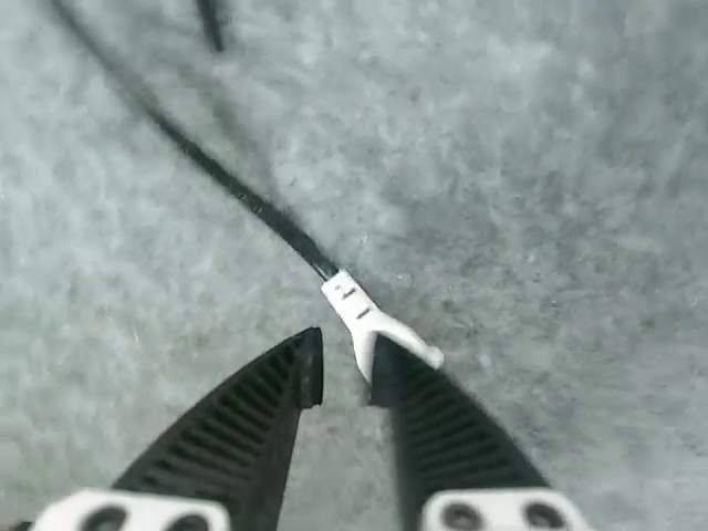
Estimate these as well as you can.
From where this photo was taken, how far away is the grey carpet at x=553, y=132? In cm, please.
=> 13.0 centimetres
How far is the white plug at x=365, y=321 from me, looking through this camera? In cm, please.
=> 13.9 centimetres
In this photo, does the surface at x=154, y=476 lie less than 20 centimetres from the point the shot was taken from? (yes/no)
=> Yes
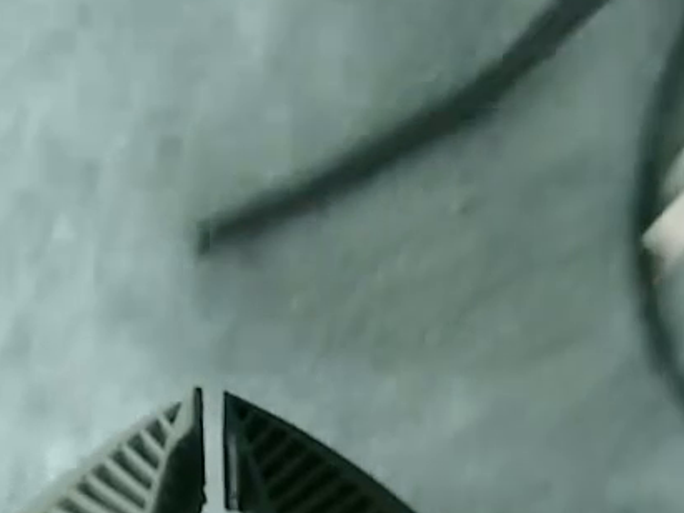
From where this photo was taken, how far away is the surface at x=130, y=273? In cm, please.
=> 13.7 centimetres
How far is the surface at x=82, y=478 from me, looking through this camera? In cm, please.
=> 9.6 centimetres
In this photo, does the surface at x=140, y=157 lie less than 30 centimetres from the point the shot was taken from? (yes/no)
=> Yes
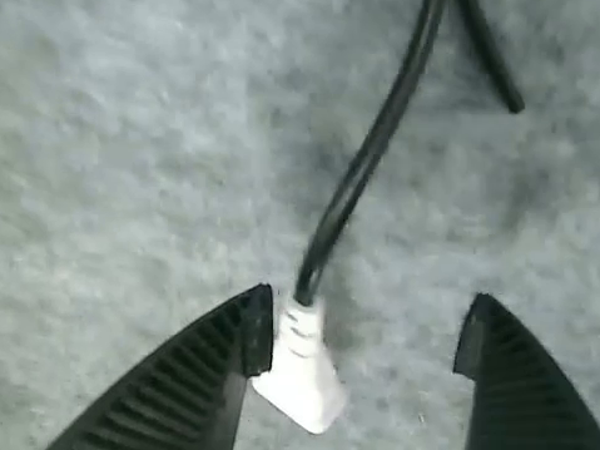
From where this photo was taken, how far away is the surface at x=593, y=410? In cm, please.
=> 16.2 centimetres
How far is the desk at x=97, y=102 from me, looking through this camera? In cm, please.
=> 12.5 centimetres
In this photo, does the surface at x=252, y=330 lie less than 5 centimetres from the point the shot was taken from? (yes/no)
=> No
